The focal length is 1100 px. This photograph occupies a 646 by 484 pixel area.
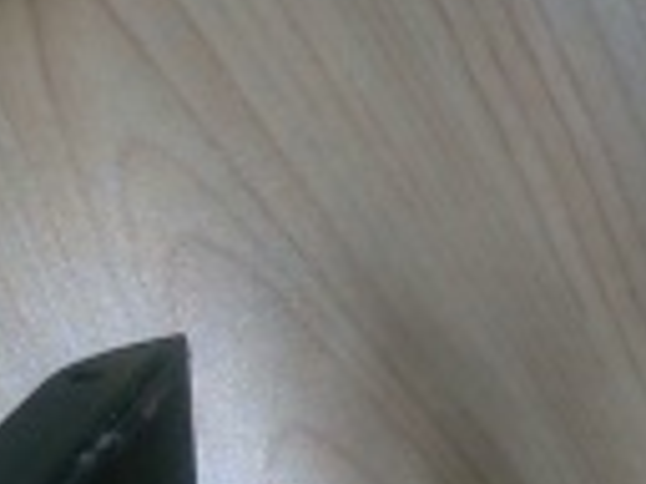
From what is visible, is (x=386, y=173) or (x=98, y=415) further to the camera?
(x=386, y=173)

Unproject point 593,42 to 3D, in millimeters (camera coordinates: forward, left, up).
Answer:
(151, -37, 27)

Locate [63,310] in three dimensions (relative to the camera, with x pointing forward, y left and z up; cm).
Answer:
(15.6, 3.5, -1.0)

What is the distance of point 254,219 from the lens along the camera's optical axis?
6.08 inches

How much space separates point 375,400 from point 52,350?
45 mm

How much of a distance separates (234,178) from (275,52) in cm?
1.8

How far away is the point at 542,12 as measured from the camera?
0.500 ft

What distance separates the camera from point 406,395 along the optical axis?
0.491 feet

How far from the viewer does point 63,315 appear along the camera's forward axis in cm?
15.6

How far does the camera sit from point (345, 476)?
0.491 ft

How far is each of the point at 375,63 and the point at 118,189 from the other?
39 mm

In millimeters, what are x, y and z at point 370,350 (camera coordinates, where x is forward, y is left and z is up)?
(151, -7, -15)

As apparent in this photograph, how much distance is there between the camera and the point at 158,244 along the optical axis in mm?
156

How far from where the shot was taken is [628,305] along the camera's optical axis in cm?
14.7

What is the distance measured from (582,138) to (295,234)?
0.137 ft

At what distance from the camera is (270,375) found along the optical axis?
0.500 feet

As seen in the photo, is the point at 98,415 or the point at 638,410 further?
the point at 638,410

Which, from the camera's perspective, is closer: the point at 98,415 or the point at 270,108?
the point at 98,415

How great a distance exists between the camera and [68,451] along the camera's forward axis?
3.09 inches

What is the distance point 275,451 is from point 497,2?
2.71 inches

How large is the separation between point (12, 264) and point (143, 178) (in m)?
0.022
